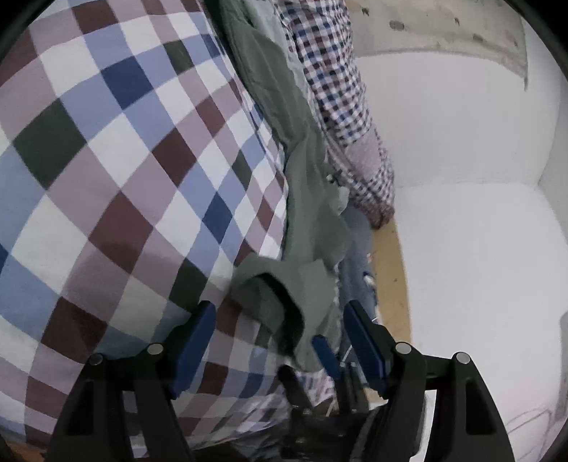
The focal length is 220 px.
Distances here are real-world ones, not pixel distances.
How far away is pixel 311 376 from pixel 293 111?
19.63 inches

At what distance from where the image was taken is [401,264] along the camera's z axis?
1.240m

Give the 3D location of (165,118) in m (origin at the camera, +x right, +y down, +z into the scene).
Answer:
(-0.064, -0.063, 0.098)

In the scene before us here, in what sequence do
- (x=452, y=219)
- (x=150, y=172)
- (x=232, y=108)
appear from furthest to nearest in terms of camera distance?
(x=452, y=219) > (x=232, y=108) > (x=150, y=172)

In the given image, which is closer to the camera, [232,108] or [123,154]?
[123,154]

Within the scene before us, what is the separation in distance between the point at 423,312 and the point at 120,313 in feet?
4.515

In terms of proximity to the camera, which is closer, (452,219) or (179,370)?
(179,370)

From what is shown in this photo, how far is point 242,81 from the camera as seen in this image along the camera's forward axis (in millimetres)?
224

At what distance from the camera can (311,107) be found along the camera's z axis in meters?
0.661

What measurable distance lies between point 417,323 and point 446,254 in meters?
0.522

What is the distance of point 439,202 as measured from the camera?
144.7 cm

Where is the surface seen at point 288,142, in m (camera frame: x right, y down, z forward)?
(0.007, -0.137, 0.327)

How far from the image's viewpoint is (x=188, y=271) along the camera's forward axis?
0.378 feet

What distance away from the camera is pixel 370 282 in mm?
971

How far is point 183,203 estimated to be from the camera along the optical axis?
0.114 metres

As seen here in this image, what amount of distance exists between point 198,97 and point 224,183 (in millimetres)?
65

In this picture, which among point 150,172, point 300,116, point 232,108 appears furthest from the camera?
point 300,116

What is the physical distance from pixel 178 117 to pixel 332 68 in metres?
0.801

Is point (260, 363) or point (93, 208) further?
point (260, 363)

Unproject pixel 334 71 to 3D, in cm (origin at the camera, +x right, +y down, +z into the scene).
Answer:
(19.3, -59.7, 66.1)

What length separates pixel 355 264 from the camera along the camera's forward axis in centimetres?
99.4

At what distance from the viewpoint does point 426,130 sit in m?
1.186

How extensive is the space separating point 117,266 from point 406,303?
52.31 inches
